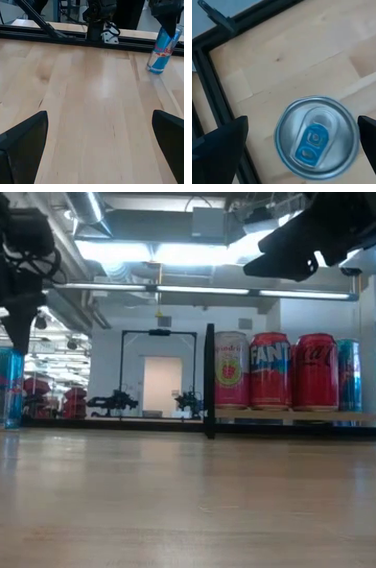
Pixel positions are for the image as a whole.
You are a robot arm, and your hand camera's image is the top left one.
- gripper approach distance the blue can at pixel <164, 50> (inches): 14
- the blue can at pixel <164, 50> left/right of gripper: right
